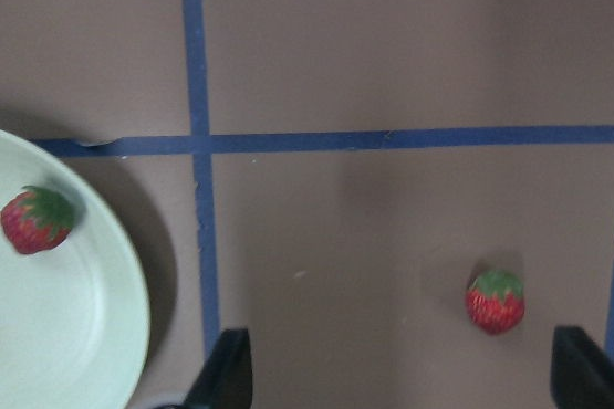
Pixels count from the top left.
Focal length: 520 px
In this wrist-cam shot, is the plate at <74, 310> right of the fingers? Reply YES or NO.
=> NO
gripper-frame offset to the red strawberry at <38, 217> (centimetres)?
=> left by 17.0 / up by 1.9 / forward by 9.1
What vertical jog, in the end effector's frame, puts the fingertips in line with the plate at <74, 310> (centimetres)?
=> down by 3.8
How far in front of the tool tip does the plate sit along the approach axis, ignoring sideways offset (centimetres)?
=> 11.3
